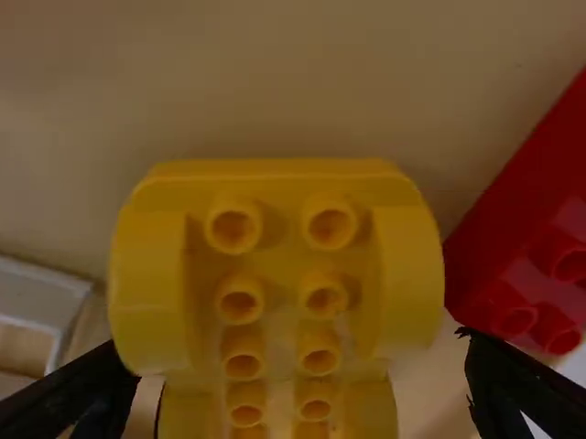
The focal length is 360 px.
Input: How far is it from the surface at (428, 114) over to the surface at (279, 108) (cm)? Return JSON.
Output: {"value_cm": 3.3}
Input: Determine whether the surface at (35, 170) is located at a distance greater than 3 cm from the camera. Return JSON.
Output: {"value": true}
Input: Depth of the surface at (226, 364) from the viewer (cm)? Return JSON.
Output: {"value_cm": 7.3}
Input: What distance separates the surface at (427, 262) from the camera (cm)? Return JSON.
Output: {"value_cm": 6.1}
